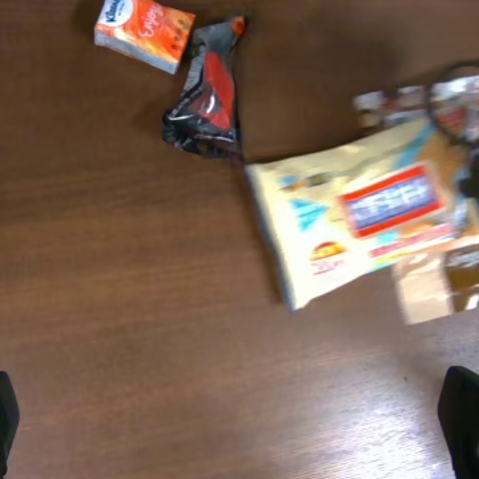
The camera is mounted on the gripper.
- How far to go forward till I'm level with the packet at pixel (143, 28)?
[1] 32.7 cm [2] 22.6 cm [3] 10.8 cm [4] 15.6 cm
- [1] 32.7 cm
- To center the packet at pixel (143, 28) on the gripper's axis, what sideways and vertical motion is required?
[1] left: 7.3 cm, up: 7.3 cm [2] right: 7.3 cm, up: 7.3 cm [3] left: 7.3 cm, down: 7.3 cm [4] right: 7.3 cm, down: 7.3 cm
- [1] left: 7.3 cm, up: 7.3 cm
